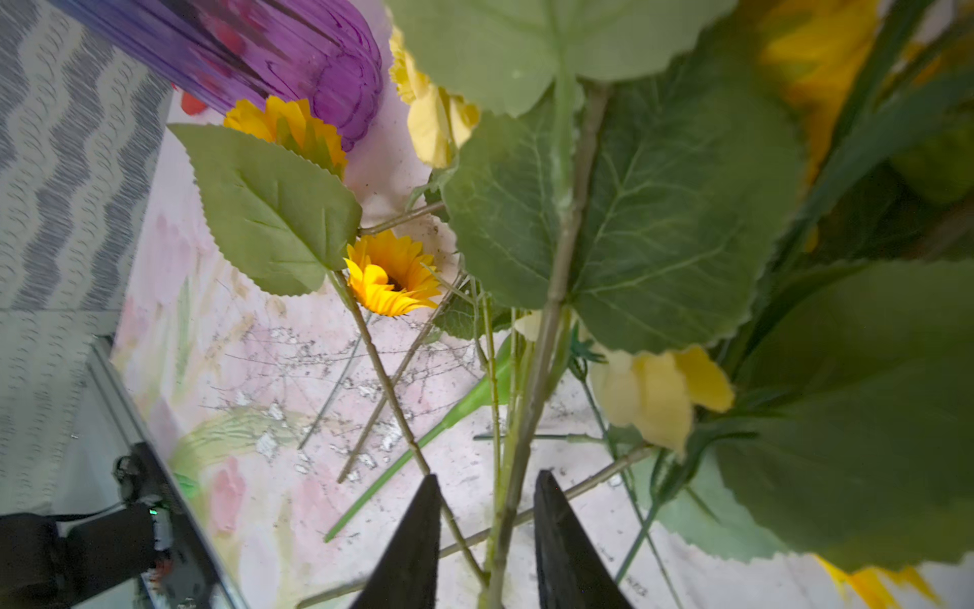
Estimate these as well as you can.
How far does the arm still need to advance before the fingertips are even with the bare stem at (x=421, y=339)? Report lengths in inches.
4.9 inches.

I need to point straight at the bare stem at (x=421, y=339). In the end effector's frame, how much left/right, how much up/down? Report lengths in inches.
Left: 1.6 inches, down: 1.3 inches.

